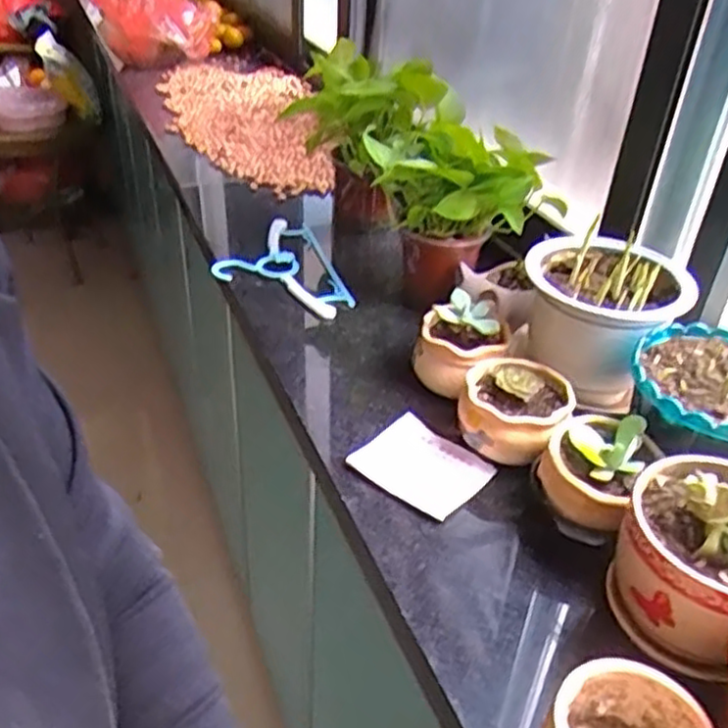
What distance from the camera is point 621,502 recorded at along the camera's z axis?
54.7 cm

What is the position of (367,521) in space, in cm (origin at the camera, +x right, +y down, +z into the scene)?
(0.3, 12.9, 59.3)

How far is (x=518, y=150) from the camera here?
831mm

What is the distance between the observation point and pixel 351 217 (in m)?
1.041

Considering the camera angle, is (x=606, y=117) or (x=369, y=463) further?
(x=606, y=117)

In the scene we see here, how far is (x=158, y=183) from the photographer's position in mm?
1610

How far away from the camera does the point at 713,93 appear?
645 millimetres

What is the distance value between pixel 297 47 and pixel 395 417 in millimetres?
1101

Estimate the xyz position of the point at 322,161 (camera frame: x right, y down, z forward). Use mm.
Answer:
(-65, -319, 1153)

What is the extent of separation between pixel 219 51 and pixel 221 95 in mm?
253

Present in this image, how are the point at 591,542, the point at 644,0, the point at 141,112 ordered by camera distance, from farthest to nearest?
the point at 644,0 > the point at 141,112 > the point at 591,542

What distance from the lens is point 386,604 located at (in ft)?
1.793

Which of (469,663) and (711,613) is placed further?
(469,663)

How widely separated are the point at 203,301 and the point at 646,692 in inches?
43.15

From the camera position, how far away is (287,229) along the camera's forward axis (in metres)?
1.006

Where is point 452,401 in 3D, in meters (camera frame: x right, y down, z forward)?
(0.086, 0.036, 0.711)

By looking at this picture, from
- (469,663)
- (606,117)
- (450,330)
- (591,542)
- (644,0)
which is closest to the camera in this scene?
(469,663)

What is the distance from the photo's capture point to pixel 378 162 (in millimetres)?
776

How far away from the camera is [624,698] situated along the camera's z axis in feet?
1.473

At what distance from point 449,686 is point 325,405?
300mm

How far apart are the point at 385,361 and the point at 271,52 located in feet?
3.630

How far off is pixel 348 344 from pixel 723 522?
0.453 metres

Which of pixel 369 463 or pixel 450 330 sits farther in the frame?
pixel 450 330
